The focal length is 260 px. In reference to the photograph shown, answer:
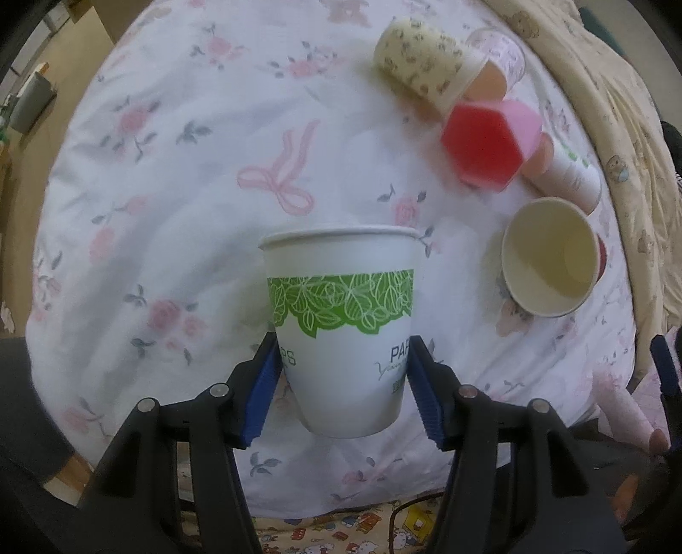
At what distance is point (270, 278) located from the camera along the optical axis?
0.320 ft

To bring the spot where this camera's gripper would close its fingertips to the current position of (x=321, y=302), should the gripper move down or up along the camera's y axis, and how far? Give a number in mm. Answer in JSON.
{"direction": "up", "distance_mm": 25}

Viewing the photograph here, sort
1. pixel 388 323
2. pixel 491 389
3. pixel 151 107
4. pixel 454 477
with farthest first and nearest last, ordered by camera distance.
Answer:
pixel 491 389
pixel 151 107
pixel 388 323
pixel 454 477

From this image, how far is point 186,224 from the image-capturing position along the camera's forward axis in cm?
12.5

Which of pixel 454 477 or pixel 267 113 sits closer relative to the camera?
pixel 454 477

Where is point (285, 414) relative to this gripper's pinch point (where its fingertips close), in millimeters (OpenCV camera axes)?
(-32, 45, 0)

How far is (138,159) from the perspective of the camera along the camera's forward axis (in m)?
0.114

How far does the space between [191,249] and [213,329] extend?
4.5 centimetres

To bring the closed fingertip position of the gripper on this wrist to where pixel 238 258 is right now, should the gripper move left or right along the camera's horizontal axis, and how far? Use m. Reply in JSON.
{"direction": "left", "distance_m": 0.056}

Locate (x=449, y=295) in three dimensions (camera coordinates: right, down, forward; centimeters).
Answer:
(7.4, 1.5, 17.1)

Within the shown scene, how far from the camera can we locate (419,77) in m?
0.141

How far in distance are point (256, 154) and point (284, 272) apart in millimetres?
91

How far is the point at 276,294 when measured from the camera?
9.5 centimetres

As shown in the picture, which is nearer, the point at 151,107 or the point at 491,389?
the point at 151,107

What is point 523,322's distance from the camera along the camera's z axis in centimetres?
17.9

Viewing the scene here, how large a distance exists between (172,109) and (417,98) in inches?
7.17

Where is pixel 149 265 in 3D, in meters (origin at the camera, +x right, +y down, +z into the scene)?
(-0.106, -0.005, 0.116)

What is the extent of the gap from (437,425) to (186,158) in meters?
0.177

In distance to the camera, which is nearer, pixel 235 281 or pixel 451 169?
pixel 235 281

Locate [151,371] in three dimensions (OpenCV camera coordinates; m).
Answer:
(-0.105, 0.054, 0.109)

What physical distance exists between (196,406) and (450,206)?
0.190 meters

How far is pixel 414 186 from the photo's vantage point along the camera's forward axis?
0.556 ft

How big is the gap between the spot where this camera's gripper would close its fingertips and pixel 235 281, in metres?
0.065

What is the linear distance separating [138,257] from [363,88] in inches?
7.38

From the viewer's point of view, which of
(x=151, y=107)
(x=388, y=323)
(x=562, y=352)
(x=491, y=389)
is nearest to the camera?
(x=388, y=323)

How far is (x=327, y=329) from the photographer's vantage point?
3.41 inches

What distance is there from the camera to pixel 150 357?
110mm
